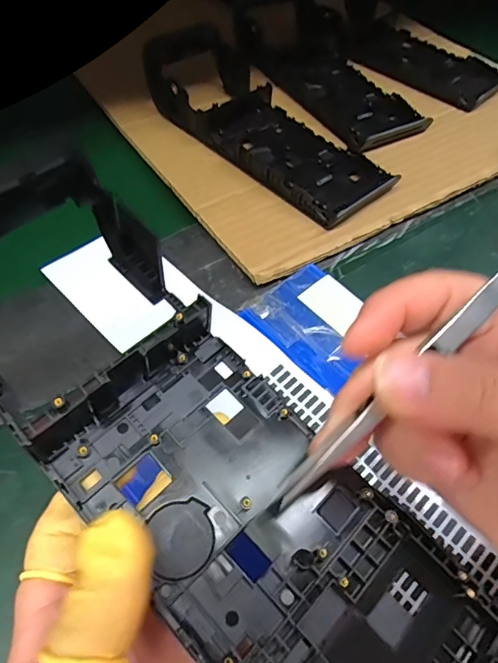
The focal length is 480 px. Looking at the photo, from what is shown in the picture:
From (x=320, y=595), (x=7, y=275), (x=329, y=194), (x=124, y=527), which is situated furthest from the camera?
(x=329, y=194)

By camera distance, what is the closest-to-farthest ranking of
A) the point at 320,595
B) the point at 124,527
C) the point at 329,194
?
the point at 124,527 → the point at 320,595 → the point at 329,194

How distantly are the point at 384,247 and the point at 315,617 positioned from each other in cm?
26.0

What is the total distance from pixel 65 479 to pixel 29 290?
18.0 cm

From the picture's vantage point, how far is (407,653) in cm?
14.0

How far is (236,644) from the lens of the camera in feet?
0.45

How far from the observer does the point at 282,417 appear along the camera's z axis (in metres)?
0.17

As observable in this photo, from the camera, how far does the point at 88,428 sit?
16.3 cm

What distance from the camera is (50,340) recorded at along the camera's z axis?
27.4 centimetres

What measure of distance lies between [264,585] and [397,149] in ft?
1.12

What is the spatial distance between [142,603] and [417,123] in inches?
16.34

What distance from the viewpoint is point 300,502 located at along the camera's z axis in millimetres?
160

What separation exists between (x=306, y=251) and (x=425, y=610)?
8.77 inches

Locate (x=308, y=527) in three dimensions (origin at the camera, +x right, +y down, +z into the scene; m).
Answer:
(0.019, 0.064, 0.156)

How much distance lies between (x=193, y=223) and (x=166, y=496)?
22.7cm

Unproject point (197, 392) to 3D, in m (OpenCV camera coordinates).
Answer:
(-0.019, 0.022, 0.173)

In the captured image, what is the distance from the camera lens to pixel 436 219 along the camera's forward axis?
0.36 metres

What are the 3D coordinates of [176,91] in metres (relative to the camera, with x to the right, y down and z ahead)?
(-0.058, -0.192, 0.382)

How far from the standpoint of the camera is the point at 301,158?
1.197ft

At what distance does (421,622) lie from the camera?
0.473 ft

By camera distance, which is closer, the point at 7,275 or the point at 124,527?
the point at 124,527

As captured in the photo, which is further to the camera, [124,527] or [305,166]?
[305,166]

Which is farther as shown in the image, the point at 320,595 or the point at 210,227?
the point at 210,227
